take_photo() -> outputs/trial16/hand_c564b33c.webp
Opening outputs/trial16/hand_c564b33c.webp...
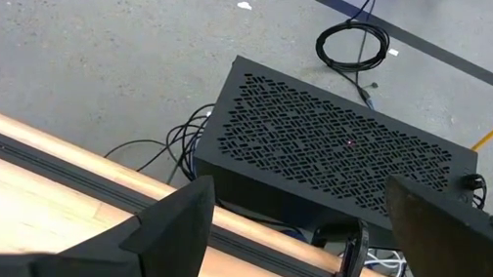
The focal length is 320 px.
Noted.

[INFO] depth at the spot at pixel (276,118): 0.659 m
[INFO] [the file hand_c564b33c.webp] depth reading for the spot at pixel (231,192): 0.731 m
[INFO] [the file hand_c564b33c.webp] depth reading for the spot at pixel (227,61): 1.341 m
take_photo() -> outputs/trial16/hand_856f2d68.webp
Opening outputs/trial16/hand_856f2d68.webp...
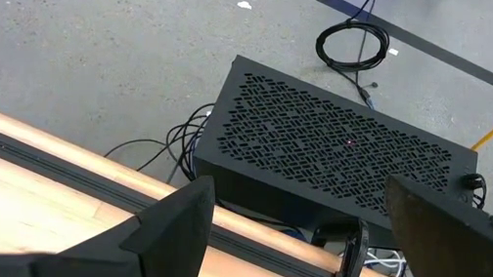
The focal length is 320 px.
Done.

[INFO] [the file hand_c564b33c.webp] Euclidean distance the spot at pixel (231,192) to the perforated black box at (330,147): 0.246 m
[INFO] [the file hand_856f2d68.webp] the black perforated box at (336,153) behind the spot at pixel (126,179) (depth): 0.341 m
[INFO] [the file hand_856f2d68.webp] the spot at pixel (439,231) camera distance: 0.073 m
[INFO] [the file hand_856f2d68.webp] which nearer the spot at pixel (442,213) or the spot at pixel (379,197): the spot at pixel (442,213)
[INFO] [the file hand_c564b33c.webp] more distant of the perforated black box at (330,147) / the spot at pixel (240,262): the perforated black box at (330,147)
